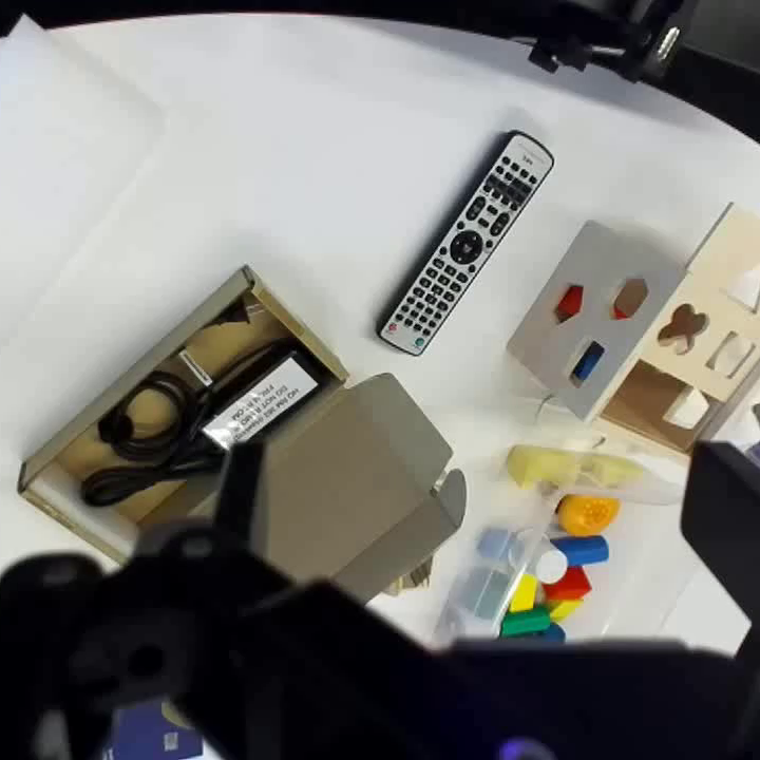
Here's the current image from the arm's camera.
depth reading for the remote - 63.3 centimetres.
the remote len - 20.4 centimetres.
